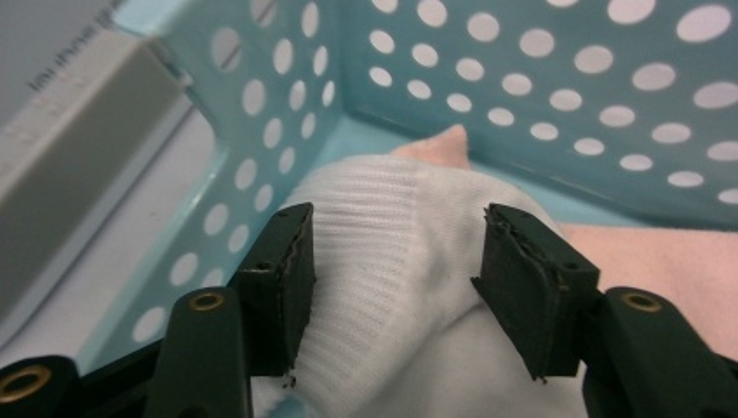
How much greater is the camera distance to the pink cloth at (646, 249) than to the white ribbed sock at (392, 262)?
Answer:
34 mm
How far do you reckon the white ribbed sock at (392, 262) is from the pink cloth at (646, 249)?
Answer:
88 mm
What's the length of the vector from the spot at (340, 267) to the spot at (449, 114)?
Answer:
79 mm
